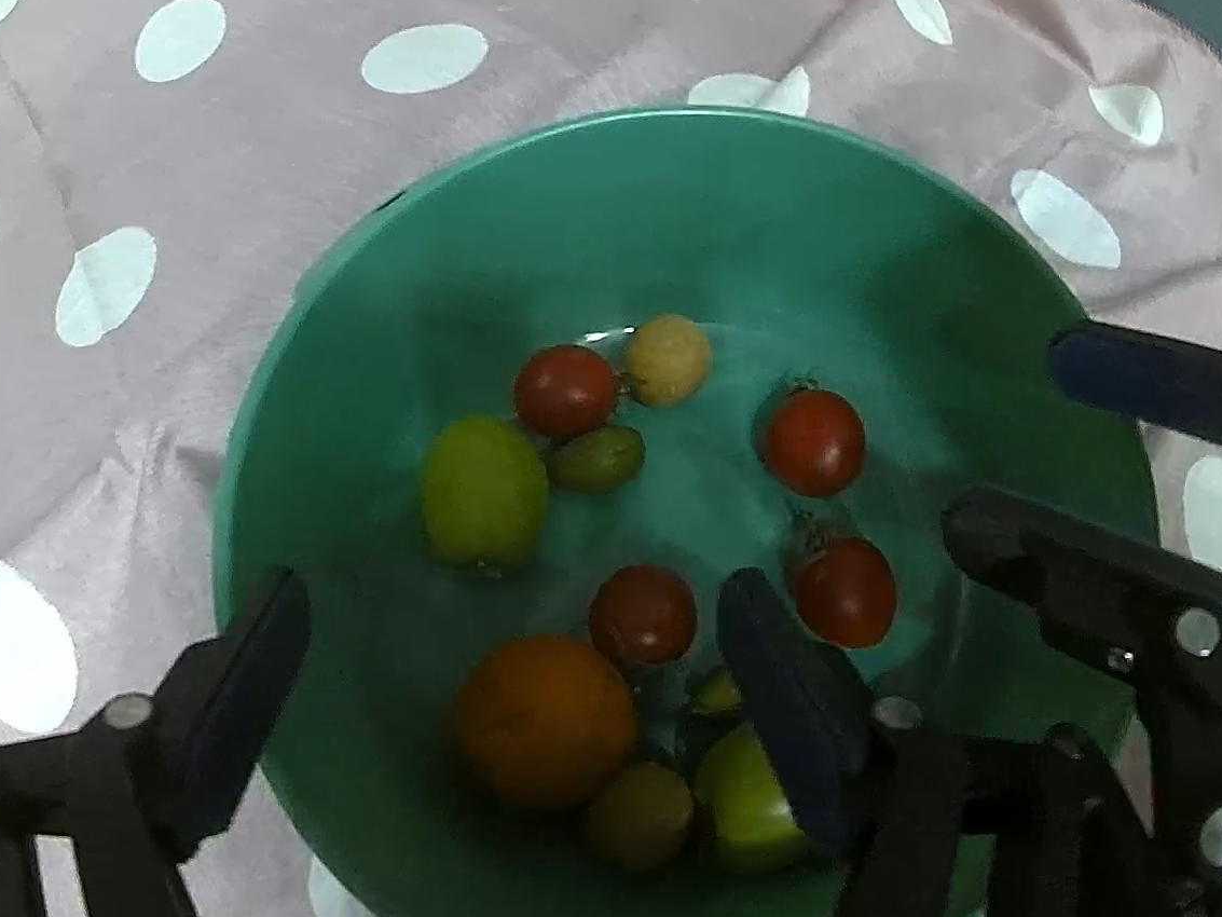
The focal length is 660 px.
What gripper opening do I need for the red tomato seen at (563, 389)?
1.2 in
What's the range from the camera to the green bowl?
7.1 in
What's the straight distance from the green bowl seen at (821, 254) over to the red tomato seen at (563, 389)?
3.5 in
